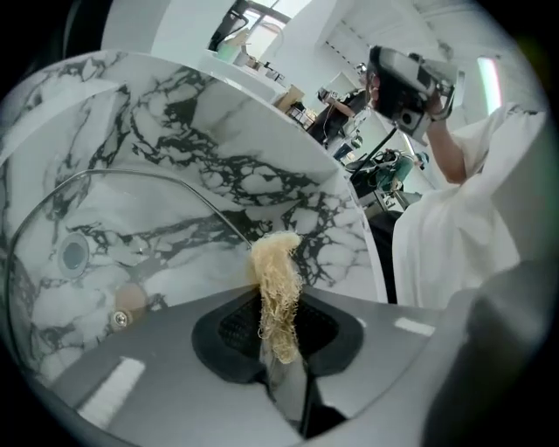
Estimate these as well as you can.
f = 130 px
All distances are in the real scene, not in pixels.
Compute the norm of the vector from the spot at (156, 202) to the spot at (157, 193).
1.8 cm
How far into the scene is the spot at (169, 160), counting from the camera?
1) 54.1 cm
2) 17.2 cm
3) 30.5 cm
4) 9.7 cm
2
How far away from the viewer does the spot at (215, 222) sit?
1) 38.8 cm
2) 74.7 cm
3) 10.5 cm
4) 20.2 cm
4
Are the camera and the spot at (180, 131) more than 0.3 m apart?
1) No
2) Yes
1
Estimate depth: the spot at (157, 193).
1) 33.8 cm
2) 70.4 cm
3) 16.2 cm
3
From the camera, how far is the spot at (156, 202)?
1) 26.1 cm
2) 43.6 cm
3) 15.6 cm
3
